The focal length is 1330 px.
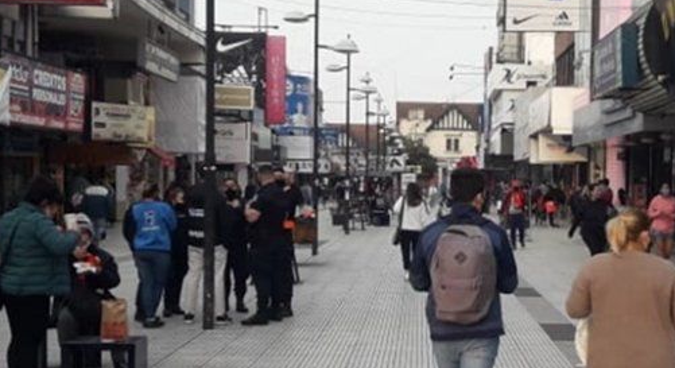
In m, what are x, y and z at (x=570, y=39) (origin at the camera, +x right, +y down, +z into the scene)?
(9.58, -5.93, 54.00)

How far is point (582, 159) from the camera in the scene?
156 feet

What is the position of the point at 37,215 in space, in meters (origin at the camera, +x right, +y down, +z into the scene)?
(-2.07, 0.22, 9.40)

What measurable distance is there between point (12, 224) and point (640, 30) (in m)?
17.1

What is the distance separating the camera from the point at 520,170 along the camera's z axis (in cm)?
7708

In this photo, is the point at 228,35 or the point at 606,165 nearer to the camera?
the point at 606,165

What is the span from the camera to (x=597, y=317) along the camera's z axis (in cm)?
622

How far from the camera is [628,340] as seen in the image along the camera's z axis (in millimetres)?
6102

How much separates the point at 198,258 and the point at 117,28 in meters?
24.7

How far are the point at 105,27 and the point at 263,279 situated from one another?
25.0m

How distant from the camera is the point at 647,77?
23.8 meters

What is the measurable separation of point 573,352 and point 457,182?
6.15 m

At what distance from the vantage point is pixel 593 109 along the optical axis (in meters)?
35.2

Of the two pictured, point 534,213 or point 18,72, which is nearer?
point 18,72

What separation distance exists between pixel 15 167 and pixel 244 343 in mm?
24821

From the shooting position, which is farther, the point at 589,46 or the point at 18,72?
the point at 589,46

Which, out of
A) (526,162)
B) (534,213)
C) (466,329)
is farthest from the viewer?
(526,162)

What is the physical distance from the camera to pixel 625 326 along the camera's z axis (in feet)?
20.1

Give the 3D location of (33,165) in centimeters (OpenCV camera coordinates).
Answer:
(-852, -52, 3822)

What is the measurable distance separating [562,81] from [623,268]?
4908 cm

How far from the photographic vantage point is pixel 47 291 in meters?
9.36

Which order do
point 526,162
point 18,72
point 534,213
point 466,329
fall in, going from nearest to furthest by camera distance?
point 466,329 < point 18,72 < point 534,213 < point 526,162

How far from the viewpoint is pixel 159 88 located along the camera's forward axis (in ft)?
161
